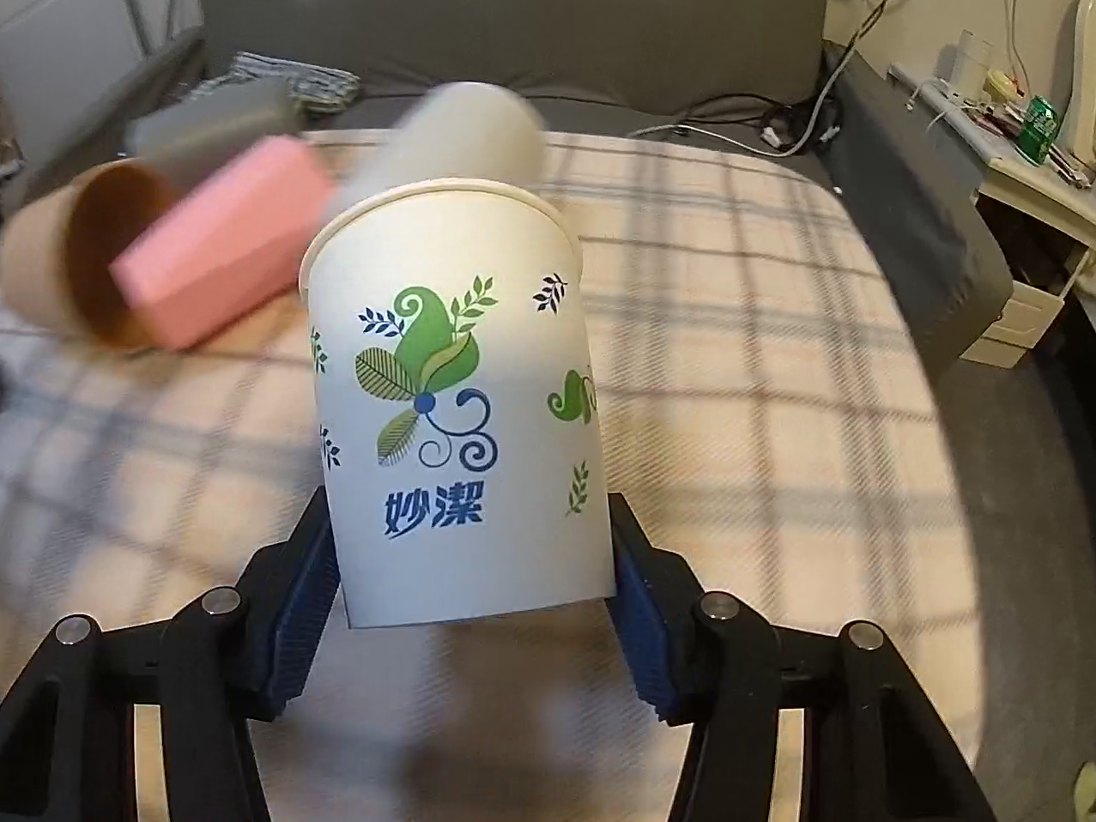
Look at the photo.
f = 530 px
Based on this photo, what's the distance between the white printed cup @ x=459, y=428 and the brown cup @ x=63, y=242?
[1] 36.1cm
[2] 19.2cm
[2]
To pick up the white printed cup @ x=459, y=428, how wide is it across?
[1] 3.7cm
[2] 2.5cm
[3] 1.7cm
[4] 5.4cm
[4]
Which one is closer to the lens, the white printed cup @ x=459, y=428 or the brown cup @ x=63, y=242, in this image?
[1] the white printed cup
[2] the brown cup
[1]
